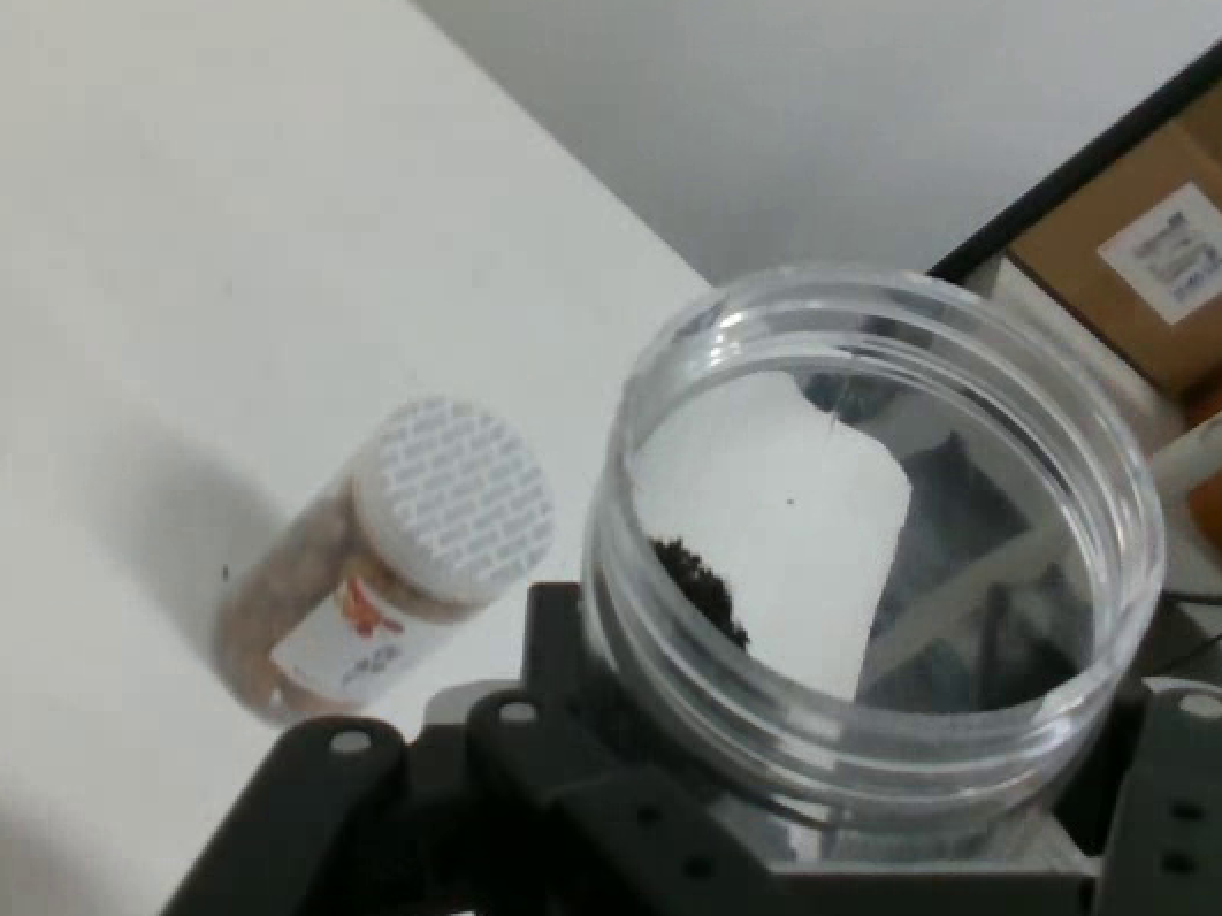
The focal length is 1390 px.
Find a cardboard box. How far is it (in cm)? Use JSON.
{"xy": [1170, 254], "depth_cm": 123.5}
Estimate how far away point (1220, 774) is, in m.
0.131
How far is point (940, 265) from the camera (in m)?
0.890
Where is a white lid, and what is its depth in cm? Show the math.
Pixel: (454, 507)
Edges: (382, 428), (525, 571)
Apparent size = sqrt((525 - 382)**2 + (571 - 428)**2) = 202 px
Physical size ~ 6.1 cm
Depth = focal length * physical size / apparent size = 1390 * 6.1 / 202 = 42.0 cm
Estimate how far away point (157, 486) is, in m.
0.500
